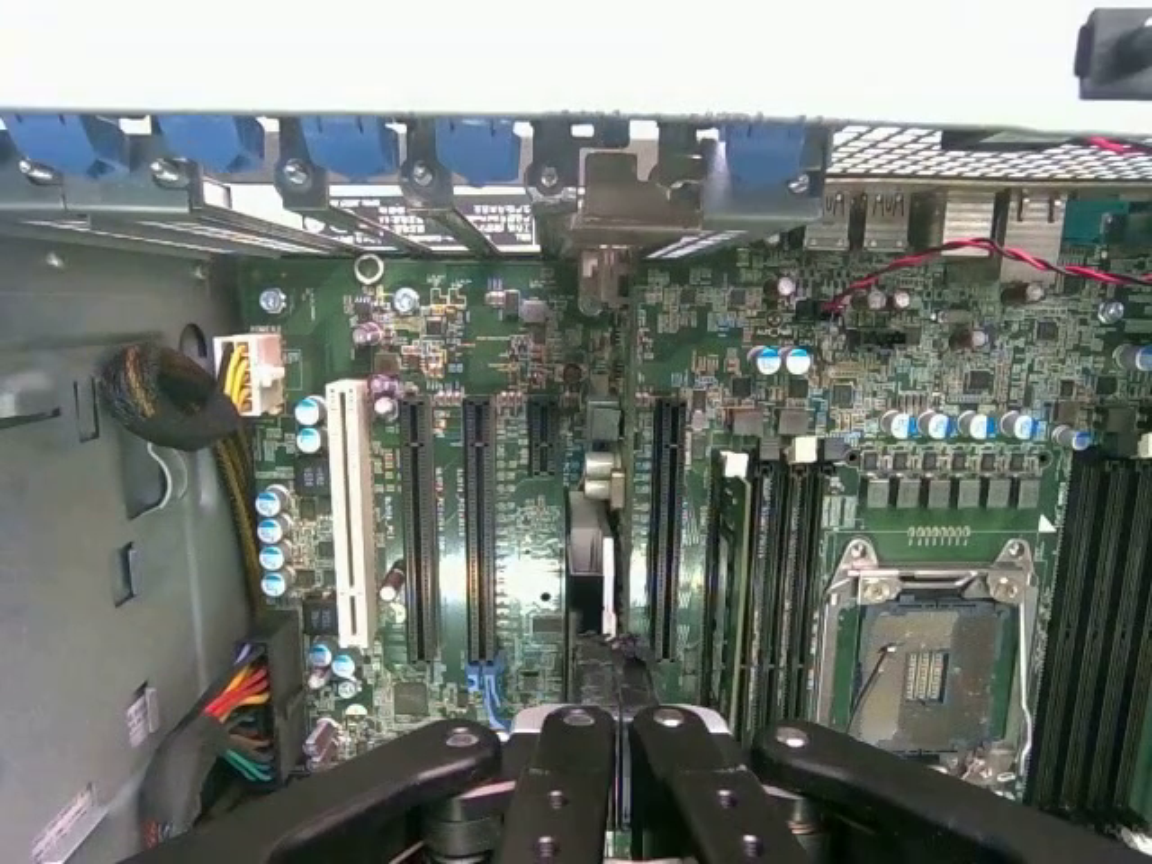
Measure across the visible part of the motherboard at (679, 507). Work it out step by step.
Actual span: about 27.0 cm
Opposite edges: (259, 492), (1065, 521)
Span in pixels = sqrt((1065 - 259)^2 + (521 - 492)^2) = 807 px
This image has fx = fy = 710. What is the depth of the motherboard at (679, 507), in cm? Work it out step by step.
Distance = focal length * actual span / span in pixels = 710 * 27.0 / 807 = 23.8 cm
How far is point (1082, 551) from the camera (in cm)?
24.2
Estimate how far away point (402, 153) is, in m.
0.110
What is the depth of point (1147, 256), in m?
0.226
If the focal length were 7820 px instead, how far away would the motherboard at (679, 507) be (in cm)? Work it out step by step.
Distance = focal length * actual span / span in pixels = 7820 * 27.0 / 807 = 261.6 cm
